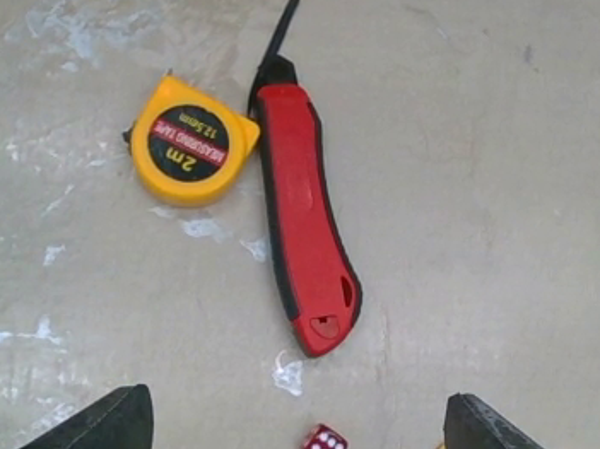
[request] Checking: how far is pixel (105, 282) from pixel (164, 420)?
Options: 7.6 cm | 14.0 cm | 26.0 cm
[reply] 7.6 cm
[request] How far is pixel (209, 309) from me, looking through this camera?
Options: 24.9 cm | 37.9 cm
[reply] 37.9 cm
[request] Quick one: pixel (277, 429) or pixel (419, 4), which is farther out from the camera?
Options: pixel (277, 429) | pixel (419, 4)
[reply] pixel (419, 4)
[request] Estimate the camera's range to pixel (164, 420).
Options: 36.5 cm | 14.8 cm | 23.2 cm
[reply] 36.5 cm
[request] Can you estimate how far pixel (209, 309) is from pixel (277, 429)?
Options: 32.4 cm | 7.0 cm | 15.1 cm
[reply] 7.0 cm
[request] depth of pixel (583, 381)
Options: 76.2 cm | 40.1 cm | 11.1 cm | 21.1 cm
[reply] 40.1 cm
